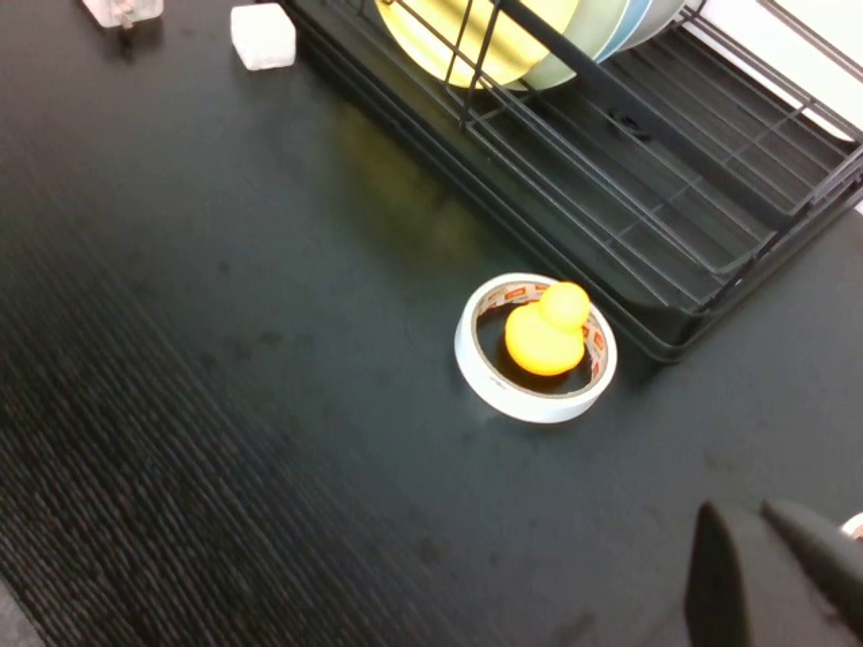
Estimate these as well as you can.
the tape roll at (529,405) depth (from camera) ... 0.442 m
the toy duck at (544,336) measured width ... 0.043 m
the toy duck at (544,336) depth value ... 0.458 m
